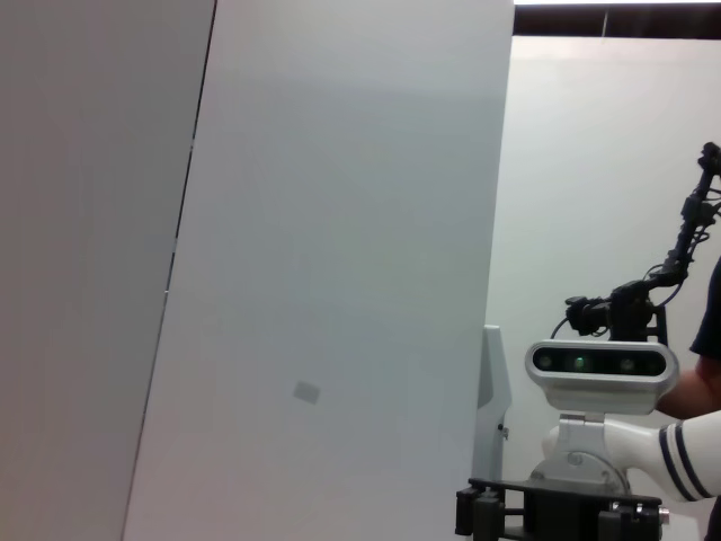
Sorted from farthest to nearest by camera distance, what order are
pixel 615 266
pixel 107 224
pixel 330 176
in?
pixel 615 266 → pixel 330 176 → pixel 107 224

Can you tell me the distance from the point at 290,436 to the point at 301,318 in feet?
0.48

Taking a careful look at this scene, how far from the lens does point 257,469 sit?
2.761ft

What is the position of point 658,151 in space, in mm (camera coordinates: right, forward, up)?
(1142, 2593, 457)

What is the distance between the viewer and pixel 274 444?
0.84 metres

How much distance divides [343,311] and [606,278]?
1890 mm

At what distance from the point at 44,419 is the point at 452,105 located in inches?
23.70

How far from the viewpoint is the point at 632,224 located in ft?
8.34

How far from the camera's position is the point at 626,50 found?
2730 millimetres

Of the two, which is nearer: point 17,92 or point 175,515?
point 17,92

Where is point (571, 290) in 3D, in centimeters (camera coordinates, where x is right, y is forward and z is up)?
(79.9, 252.0, -6.1)

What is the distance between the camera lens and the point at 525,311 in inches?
99.54

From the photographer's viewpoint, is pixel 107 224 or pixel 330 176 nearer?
pixel 107 224

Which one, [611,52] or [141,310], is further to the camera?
[611,52]

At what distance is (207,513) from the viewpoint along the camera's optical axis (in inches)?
33.02

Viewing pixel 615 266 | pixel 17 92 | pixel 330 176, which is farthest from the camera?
pixel 615 266

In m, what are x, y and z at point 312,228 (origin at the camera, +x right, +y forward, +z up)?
(-0.053, 0.894, 0.059)

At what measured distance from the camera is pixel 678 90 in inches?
103.89

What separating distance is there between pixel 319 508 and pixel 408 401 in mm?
164

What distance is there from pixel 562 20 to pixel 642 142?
66.6 cm

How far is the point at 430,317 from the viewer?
2.767 ft

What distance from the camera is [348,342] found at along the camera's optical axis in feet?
2.81

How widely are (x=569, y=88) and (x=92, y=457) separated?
8.070 ft
